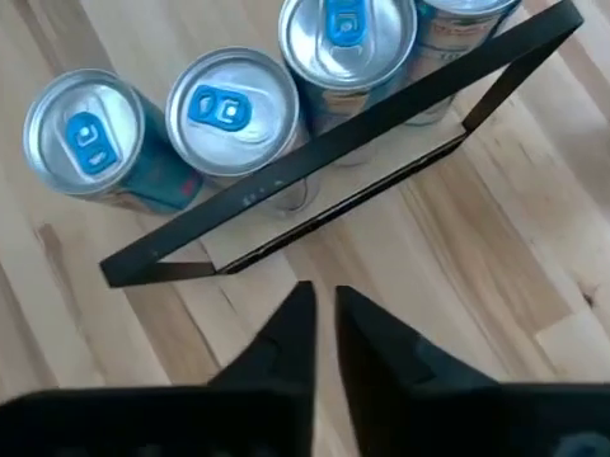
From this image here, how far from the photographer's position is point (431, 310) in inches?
12.48

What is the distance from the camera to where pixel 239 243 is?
288 mm

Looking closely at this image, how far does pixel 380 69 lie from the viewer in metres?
0.155

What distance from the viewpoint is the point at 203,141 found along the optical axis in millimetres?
158

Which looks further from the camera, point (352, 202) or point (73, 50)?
point (73, 50)

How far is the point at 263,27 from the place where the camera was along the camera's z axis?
0.303 m

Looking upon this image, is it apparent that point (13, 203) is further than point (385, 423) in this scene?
Yes

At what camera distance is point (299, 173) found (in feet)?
0.500

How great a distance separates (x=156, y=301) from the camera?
1.107 feet

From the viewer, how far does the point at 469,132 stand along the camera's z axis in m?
0.284

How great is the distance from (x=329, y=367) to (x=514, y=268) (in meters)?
0.160

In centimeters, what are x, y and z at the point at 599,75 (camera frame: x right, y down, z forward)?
(22.7, -11.8, 32.0)

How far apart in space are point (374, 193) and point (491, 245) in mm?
98

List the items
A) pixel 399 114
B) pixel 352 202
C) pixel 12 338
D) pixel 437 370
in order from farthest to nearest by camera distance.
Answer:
1. pixel 12 338
2. pixel 352 202
3. pixel 399 114
4. pixel 437 370

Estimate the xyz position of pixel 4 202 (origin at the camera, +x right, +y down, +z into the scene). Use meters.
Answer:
(-0.269, -0.023, 0.358)

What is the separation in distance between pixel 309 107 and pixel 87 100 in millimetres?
90

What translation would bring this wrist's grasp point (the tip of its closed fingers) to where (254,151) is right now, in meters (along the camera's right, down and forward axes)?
(-0.027, -0.048, 0.047)

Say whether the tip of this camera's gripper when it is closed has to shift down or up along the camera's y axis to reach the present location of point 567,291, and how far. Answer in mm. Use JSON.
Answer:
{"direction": "down", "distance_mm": 28}

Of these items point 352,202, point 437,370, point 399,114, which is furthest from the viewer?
point 352,202

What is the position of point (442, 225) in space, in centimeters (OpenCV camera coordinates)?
(10.7, -0.2, 32.2)

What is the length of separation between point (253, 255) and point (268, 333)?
0.250 m

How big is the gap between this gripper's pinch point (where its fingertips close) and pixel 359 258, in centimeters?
21.9

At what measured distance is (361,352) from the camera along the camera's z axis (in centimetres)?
7.9

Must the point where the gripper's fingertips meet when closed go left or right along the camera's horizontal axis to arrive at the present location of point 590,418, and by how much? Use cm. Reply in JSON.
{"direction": "right", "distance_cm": 1.7}

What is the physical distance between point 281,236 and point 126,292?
0.487 feet

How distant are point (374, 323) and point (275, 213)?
0.211m

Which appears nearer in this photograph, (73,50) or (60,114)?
(60,114)
